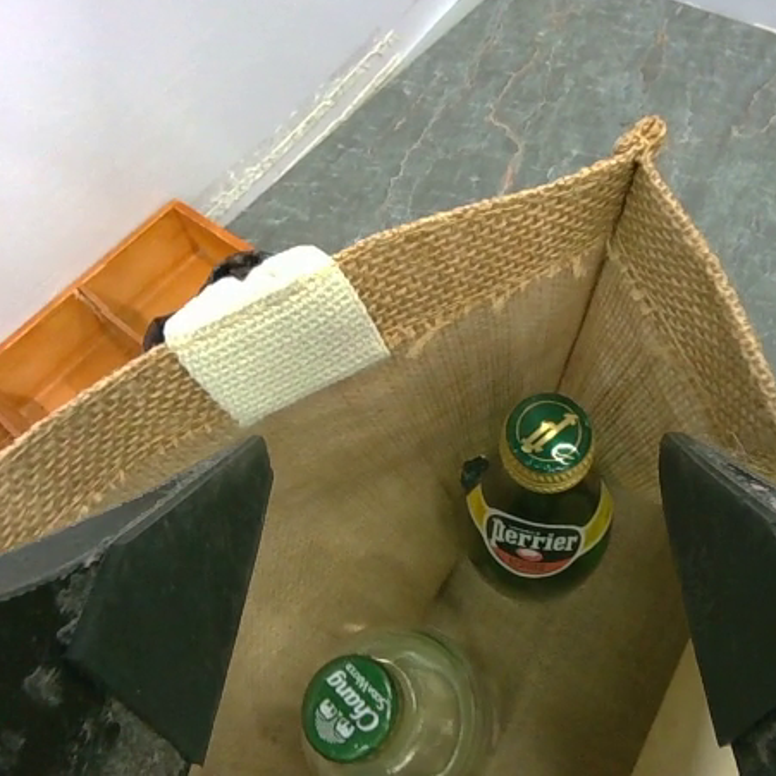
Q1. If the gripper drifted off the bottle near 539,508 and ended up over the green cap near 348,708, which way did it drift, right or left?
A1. Left

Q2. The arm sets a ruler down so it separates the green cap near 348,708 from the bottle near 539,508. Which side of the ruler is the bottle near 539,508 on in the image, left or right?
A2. Right

